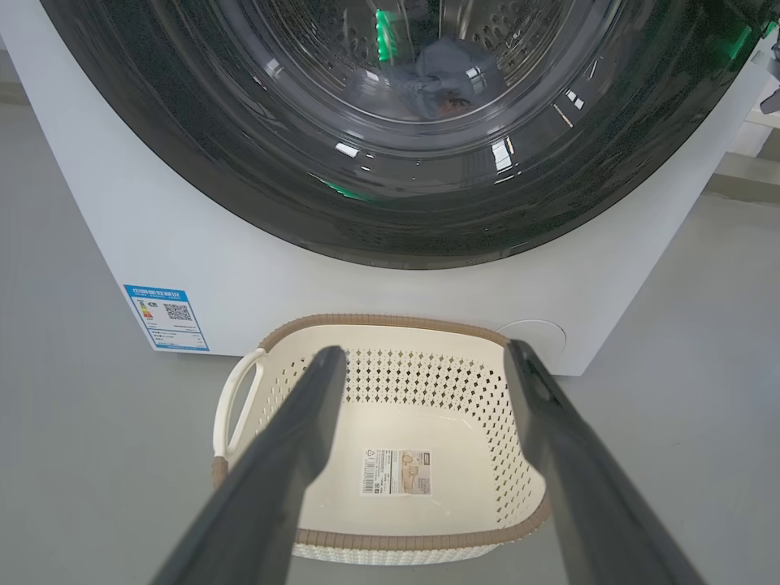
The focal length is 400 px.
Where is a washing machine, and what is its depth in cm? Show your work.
Position in the image: (435, 159)
Edges: (70, 187), (702, 187)
Size in the image = 702 - 70 = 632 px
Real size ≈ 55.8 cm
Depth = focal length * real size / size in the image = 400 * 55.8 / 632 = 35.3 cm
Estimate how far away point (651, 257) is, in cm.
41.0
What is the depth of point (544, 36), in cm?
29.2
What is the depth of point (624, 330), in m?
0.672
